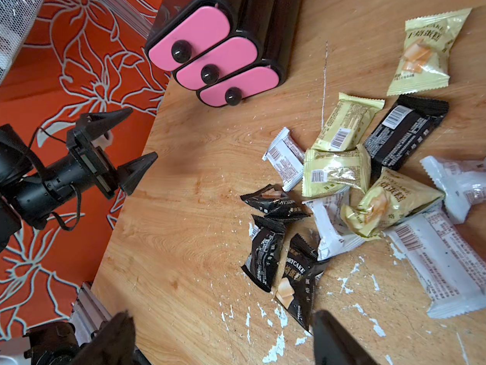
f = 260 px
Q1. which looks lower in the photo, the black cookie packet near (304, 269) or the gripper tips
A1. the gripper tips

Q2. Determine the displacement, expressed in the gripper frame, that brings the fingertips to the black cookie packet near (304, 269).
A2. right: 8.1 cm, down: 10.3 cm and forward: 13.1 cm

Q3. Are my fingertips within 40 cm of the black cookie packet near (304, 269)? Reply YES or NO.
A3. YES

